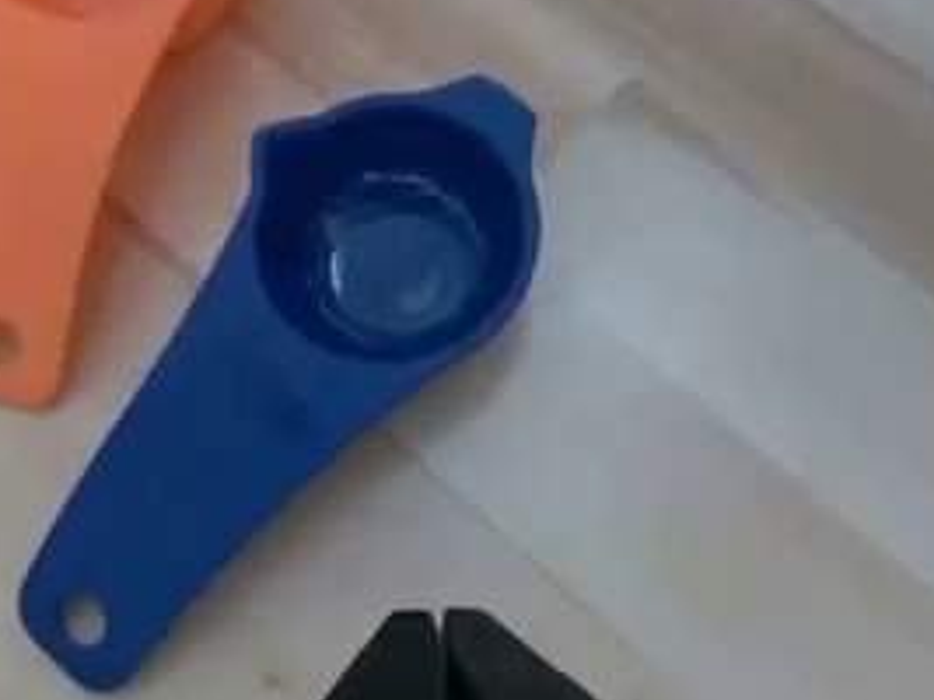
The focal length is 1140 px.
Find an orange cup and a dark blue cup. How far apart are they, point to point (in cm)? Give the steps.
Orange cup: at (75, 43), depth ≈ 20.8 cm
Dark blue cup: at (306, 358), depth ≈ 20.3 cm
Difference across the image ≈ 7.2 cm
Depth difference = 20.8 - 20.3 = 0.5 cm
Distance = sqrt(difference across the image^2 + depth difference^2) = sqrt(7.2^2 + 0.5^2) = 7.2 cm
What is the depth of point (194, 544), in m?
0.21
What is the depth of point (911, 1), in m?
0.22
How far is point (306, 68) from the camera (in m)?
0.24
